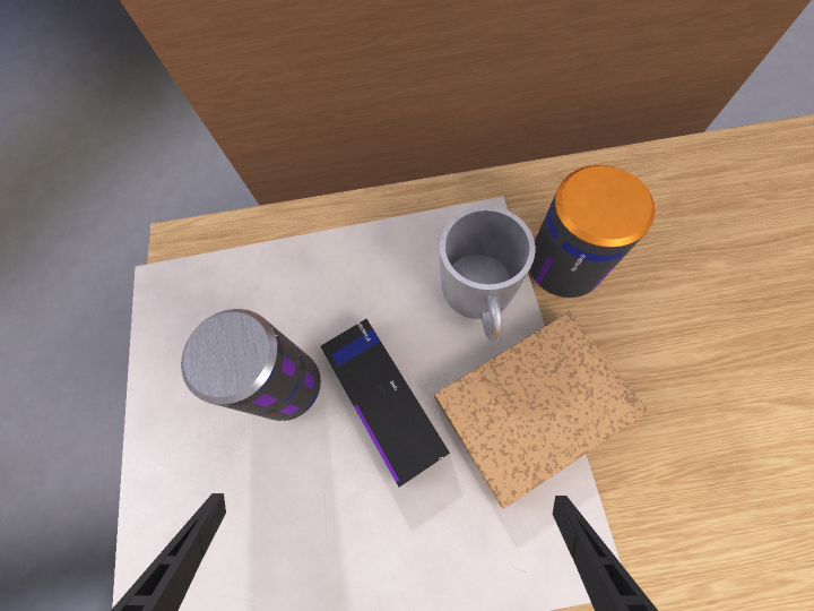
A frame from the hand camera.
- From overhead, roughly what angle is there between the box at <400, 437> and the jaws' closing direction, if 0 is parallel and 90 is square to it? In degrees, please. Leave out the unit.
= 58
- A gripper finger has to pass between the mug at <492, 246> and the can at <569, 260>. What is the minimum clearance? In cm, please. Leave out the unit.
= 1.5
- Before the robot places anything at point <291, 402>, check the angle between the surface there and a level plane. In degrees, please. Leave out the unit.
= 90
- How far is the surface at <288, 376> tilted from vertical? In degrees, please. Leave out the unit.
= 0
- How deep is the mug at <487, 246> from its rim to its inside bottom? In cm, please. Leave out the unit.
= 7.4
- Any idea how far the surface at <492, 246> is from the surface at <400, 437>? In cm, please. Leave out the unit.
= 19.7
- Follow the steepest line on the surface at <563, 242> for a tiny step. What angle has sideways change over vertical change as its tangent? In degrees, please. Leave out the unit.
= 0
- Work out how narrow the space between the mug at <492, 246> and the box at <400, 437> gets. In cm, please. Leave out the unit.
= 7.5
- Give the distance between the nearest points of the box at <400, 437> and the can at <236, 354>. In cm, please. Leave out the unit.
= 1.3
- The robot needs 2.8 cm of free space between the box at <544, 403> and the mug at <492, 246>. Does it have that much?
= no
